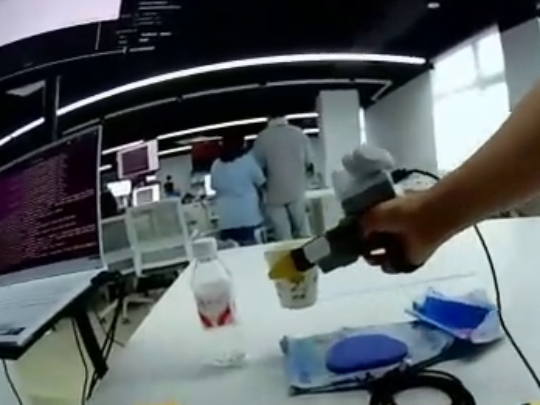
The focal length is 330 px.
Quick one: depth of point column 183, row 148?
627.8 cm

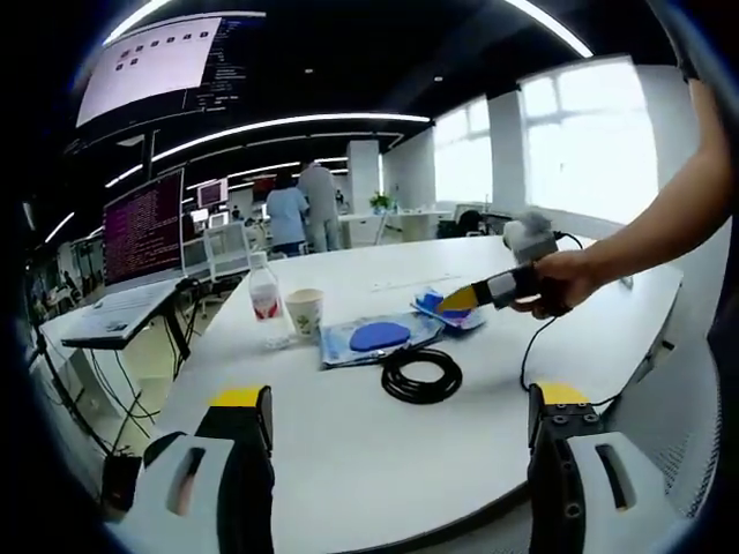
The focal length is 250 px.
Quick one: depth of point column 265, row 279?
37.9 cm

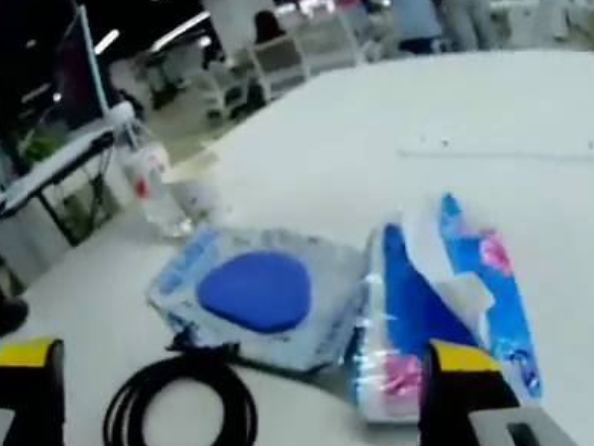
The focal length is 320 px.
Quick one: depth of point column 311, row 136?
54.1 cm

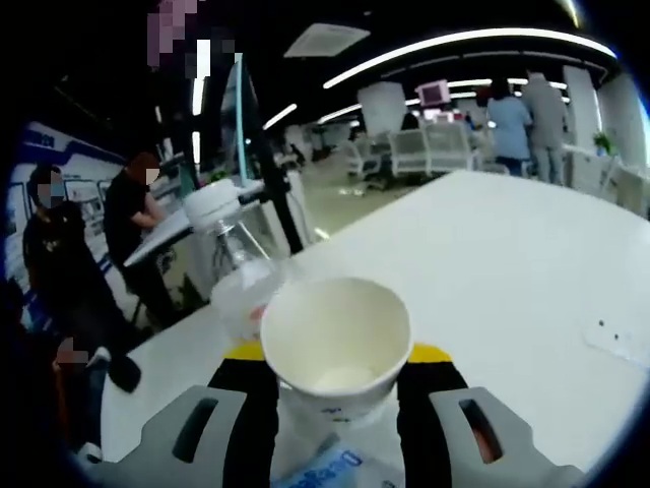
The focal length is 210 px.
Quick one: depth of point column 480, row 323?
17.2 cm

